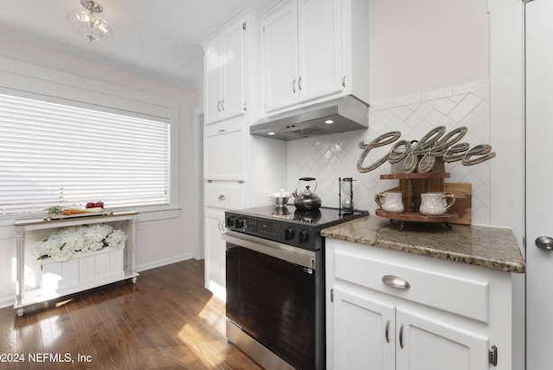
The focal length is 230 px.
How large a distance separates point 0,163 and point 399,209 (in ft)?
11.5

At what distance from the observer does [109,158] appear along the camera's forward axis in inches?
117

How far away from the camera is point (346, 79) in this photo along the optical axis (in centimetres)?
152

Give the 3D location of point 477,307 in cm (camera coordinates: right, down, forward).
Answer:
(71, 43, 81)

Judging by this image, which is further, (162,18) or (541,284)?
(162,18)

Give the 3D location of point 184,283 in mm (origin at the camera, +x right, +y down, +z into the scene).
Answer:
(-1090, 1175, 2821)

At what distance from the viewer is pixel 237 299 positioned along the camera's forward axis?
1.72 m

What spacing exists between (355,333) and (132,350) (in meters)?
1.61

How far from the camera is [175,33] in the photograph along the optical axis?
7.61 ft

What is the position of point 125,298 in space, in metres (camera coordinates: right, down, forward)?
(-1.59, 1.19, 2.50)

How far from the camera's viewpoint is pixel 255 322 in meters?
1.58

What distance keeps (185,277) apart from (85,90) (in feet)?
8.32

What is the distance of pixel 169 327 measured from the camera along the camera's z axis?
1987 millimetres

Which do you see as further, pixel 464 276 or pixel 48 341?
pixel 48 341

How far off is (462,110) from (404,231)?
0.83 m

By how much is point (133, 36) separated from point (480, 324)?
11.0 feet

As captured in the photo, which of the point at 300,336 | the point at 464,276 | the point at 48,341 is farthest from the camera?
the point at 48,341

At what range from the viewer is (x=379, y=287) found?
1.04 meters

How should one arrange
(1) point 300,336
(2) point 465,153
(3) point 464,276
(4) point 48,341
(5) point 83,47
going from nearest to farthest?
(3) point 464,276
(2) point 465,153
(1) point 300,336
(4) point 48,341
(5) point 83,47

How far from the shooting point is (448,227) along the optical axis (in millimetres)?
1245

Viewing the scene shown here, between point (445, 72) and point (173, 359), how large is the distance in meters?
2.58

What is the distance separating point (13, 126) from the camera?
7.80 ft

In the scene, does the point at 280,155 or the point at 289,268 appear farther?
the point at 280,155
